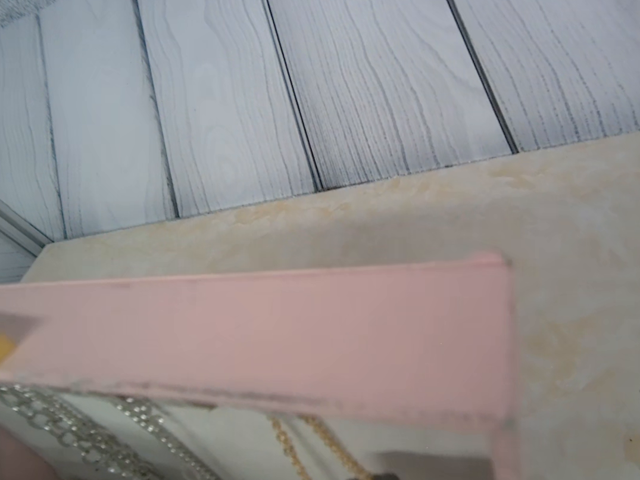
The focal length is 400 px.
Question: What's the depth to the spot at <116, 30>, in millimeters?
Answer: approximately 428 millimeters

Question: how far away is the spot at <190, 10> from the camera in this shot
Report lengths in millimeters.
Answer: approximately 393 millimeters

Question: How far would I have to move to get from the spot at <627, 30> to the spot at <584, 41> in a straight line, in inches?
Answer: approximately 1.1 inches

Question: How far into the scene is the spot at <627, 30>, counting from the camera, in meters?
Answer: approximately 0.284 meters

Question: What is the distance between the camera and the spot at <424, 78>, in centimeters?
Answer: approximately 35.1 centimeters

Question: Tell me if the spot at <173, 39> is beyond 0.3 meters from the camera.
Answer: yes

